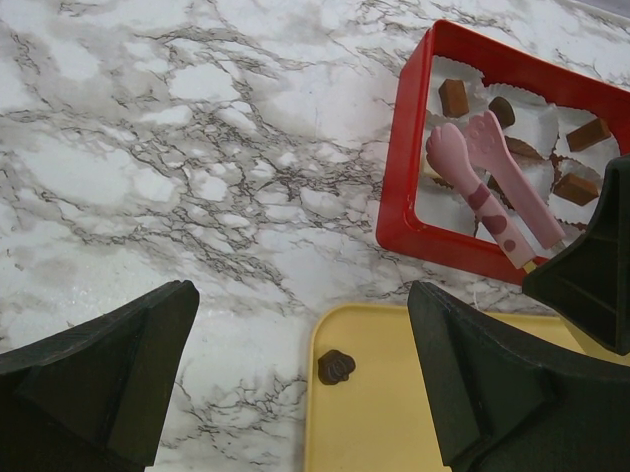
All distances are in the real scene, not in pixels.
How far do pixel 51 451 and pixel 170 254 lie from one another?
0.23 metres

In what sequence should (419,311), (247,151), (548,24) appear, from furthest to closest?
(548,24)
(247,151)
(419,311)

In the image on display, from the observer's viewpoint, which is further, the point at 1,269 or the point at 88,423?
the point at 1,269

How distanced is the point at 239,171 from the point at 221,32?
0.459ft

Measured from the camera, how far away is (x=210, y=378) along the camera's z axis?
0.28 metres

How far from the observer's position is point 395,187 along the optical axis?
1.049 feet

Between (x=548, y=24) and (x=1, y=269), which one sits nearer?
(x=1, y=269)

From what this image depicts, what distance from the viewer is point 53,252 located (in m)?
0.28

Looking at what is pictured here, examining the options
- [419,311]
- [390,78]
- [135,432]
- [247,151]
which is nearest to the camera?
[135,432]

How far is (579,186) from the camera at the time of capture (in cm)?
37.9

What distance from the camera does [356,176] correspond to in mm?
351

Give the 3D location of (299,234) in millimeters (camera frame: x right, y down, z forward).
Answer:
(-13, -1, 323)

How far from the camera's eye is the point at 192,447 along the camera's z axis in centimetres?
26.2

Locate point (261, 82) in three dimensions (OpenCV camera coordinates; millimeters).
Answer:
(-48, -139, 355)

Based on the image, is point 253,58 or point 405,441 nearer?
point 405,441

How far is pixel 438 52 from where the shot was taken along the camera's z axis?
0.37 meters

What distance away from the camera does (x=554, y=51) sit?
1.515 ft

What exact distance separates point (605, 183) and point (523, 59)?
236mm

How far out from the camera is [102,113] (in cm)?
31.3

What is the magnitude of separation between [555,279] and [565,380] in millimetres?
213

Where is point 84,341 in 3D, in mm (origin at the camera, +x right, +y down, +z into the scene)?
(-51, 24, 87)

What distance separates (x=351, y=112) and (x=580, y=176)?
0.24 meters

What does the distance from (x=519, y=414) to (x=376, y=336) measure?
9.66 inches
